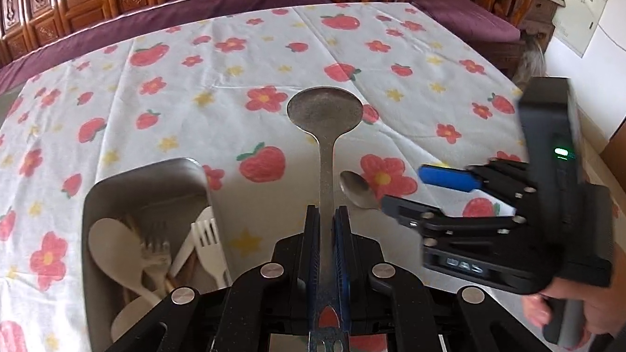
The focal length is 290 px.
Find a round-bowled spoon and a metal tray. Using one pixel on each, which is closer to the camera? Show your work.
Round-bowled spoon: at (355, 187), depth ≈ 27.1 cm
Metal tray: at (165, 197), depth ≈ 24.1 cm
Compare the depths: 24.1 < 27.1
Closer to the camera: metal tray
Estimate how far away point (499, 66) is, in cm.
106.8
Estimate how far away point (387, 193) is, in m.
0.281
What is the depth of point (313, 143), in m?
0.320
